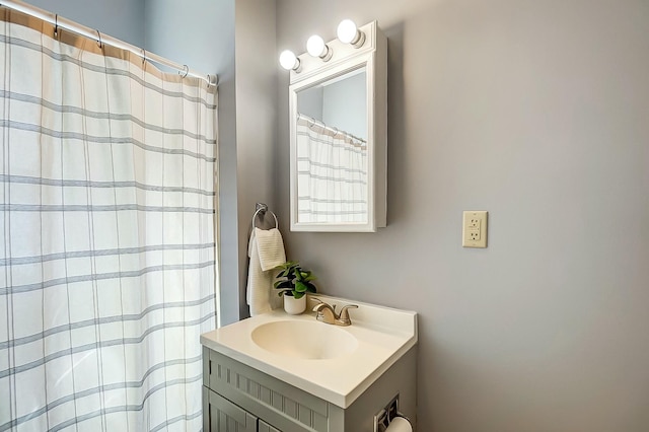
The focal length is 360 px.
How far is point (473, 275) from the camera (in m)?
1.034
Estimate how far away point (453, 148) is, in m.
1.053
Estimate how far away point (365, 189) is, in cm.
114.2
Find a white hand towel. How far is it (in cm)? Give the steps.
Location: (264, 270)
Opposite edges: (260, 313), (268, 230)
Apparent size = √((268 − 260)² + (313 − 230)²) = 83 px
Actual size ≈ 31.3 cm
Distance from the camera = focal length × actual size ÷ apparent size = 360 × 31.3 ÷ 83 = 135.8 cm
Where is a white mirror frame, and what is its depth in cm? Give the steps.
Location: (374, 123)
Opposite edges: (348, 230), (360, 27)
Apparent size = √((360 − 348)² + (230 − 27)²) = 203 px
Actual size ≈ 64.7 cm
Distance from the camera = focal length × actual size ÷ apparent size = 360 × 64.7 ÷ 203 = 114.7 cm
